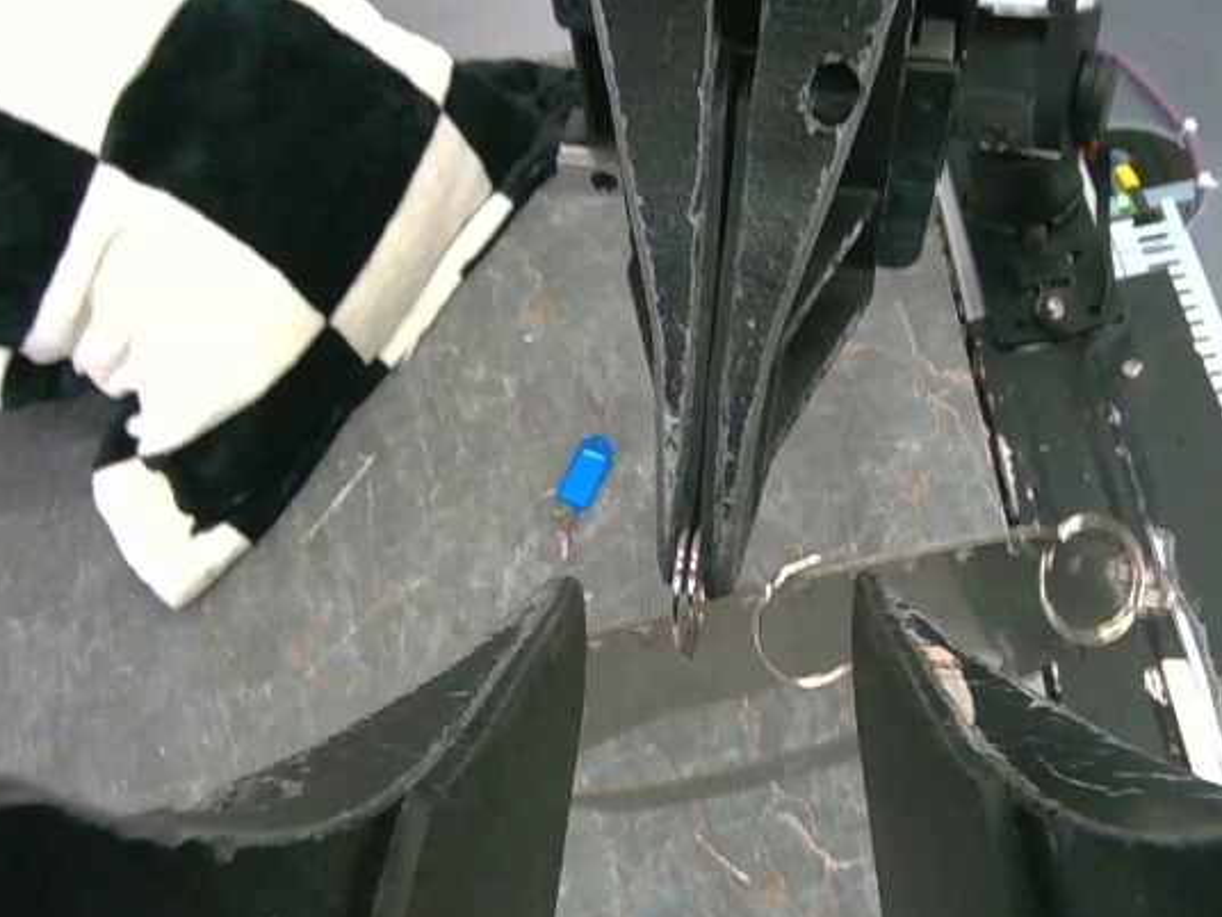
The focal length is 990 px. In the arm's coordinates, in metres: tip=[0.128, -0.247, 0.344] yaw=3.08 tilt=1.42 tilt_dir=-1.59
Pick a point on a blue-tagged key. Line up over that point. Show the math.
Blue-tagged key: at (593, 457)
Going straight down, the gripper lands at: (935, 886)
Error right in the picture ≈ -0.167 m
Error up in the picture ≈ 0.240 m
Picture right, in the arm's axes = (cos(yaw), sin(yaw)) = (cos(3.08), sin(3.08)) = (-0.998, 0.062)
Picture up, in the arm's axes = (-sin(yaw), cos(yaw)) = (-0.062, -0.998)
Move = error right × picture right + error up × picture up = -0.167 × (-0.998, 0.062) + 0.240 × (-0.062, -0.998) = (0.152, -0.250) m
Goal = tip + move = (0.128, -0.247) + (0.152, -0.250) = (0.280, -0.497) m
Length of the move = √(0.152² + (-0.250)²) = 0.293 m
Lined up to begin with (within 0.02 m)? 0.293 ≥ 0.02, so no
